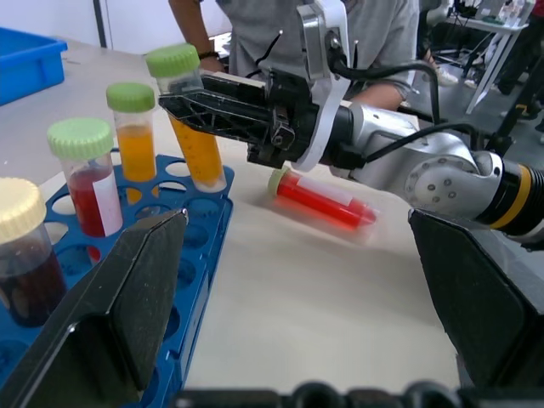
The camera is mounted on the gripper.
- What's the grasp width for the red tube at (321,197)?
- 29 millimetres
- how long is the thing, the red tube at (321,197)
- 113 millimetres
